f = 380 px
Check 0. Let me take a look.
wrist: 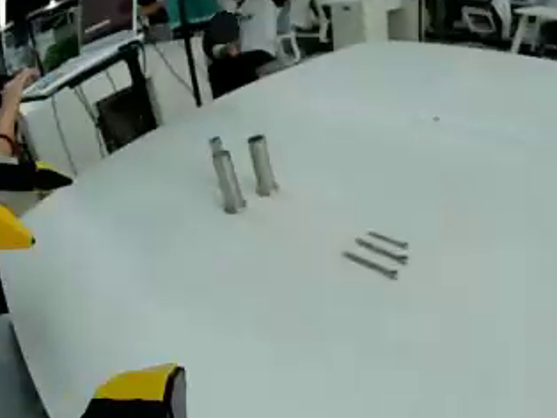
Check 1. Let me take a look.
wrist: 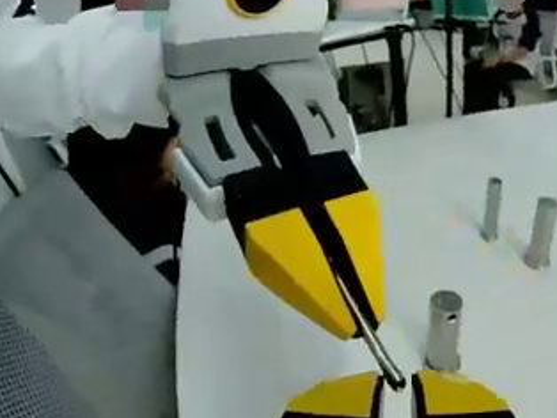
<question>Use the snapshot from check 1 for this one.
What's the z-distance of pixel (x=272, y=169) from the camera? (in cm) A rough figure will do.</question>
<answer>14 centimetres.</answer>
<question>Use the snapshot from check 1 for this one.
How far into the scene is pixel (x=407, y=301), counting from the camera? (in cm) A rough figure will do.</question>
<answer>28 centimetres.</answer>
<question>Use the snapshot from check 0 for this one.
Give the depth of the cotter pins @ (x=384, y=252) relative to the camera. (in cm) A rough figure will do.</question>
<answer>35 centimetres.</answer>
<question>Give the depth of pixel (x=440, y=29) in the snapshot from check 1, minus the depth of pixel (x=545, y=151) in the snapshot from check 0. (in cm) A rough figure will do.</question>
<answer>143 centimetres.</answer>
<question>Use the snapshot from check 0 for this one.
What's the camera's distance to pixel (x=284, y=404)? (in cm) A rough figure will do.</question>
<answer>24 centimetres.</answer>
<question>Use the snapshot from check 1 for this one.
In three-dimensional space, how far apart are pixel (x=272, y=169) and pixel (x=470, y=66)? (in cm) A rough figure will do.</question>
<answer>237 centimetres.</answer>
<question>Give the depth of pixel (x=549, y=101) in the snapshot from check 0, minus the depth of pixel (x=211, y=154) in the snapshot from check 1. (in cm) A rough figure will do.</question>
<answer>48 centimetres.</answer>
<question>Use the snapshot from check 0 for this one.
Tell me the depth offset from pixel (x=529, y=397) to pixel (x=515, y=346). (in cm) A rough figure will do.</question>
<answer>4 centimetres.</answer>
